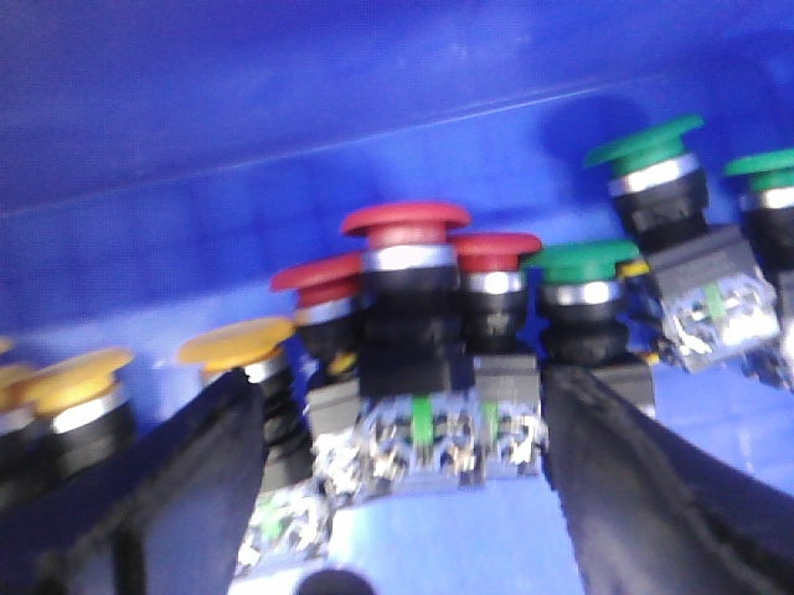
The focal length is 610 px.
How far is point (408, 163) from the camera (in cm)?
22.1
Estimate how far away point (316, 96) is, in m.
0.166
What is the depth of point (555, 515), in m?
0.221
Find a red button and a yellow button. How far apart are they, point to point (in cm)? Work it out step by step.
Red button: pixel (398, 223), depth: about 16.8 cm
Yellow button: pixel (236, 346), depth: about 18.3 cm
Difference across the image: about 6.1 cm
Depth difference = 18.3 - 16.8 = 1.5 cm
Distance = sqrt(difference across the image^2 + depth difference^2) = sqrt(6.1^2 + 1.5^2) = 6.3 cm
